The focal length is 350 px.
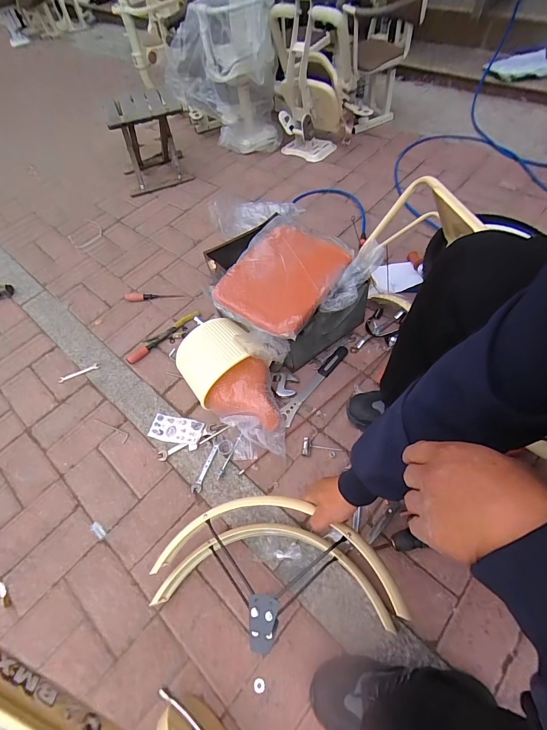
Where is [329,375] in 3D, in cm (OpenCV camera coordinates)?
(14.8, 2.8, 92.4)

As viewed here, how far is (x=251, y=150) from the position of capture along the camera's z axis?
60.92 inches

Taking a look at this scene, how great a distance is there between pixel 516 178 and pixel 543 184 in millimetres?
88

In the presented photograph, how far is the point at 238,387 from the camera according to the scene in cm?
82.8

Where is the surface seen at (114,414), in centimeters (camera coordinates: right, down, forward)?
(-42.3, 13.2, 92.4)

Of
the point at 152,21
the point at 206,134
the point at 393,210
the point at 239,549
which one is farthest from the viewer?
the point at 206,134

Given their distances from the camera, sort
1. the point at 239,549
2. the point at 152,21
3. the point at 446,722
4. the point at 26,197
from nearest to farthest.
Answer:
the point at 446,722
the point at 239,549
the point at 152,21
the point at 26,197

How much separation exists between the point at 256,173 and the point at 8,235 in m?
1.03

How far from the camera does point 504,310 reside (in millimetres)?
352

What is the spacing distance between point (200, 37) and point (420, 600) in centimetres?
174.0

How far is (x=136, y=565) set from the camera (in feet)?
2.35

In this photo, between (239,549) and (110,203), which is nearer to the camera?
(239,549)

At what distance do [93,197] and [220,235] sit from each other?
62.5 centimetres

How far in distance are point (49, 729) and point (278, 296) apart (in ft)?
2.51

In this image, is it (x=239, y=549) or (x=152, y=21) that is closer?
(x=239, y=549)

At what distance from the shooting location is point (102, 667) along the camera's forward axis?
0.63 metres

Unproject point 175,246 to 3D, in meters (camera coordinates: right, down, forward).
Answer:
(-0.359, -0.432, 1.270)

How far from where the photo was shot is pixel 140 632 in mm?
654

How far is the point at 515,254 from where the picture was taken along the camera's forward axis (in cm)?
45.6

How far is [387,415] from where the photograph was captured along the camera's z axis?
0.48 meters

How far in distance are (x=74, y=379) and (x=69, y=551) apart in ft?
1.49

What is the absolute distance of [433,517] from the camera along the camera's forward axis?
27.4 centimetres
